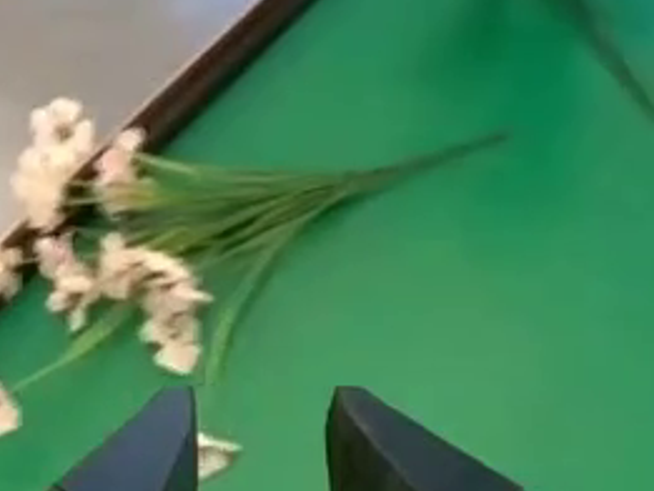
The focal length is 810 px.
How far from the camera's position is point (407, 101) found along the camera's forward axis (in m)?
0.542

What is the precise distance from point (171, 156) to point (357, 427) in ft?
1.405

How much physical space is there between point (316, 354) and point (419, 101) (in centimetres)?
19.8

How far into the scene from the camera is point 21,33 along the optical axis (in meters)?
1.934

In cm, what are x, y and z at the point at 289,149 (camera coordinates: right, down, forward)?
(-2.5, -6.0, 51.2)

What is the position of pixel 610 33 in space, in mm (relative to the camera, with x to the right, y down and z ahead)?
(186, -142, 592)

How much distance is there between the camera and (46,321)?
42.7 cm

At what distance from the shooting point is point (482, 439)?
410mm

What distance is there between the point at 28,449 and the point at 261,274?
0.158m

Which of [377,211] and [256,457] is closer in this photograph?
[256,457]

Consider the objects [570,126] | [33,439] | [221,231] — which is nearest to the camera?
[33,439]

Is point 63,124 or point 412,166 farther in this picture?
point 412,166

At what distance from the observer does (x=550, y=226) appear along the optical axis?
49.0 cm

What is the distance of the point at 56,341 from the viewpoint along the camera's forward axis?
0.420 m

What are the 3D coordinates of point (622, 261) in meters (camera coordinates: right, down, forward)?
(0.159, 0.010, 0.479)

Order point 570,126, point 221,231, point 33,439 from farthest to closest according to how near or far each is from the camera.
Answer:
1. point 570,126
2. point 221,231
3. point 33,439

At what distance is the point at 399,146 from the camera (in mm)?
519

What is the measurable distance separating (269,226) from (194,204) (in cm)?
4.5

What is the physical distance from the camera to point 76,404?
1.311 feet

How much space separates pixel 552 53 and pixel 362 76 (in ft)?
0.421

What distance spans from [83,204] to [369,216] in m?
0.166

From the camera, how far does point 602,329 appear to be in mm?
452

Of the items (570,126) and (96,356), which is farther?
(570,126)
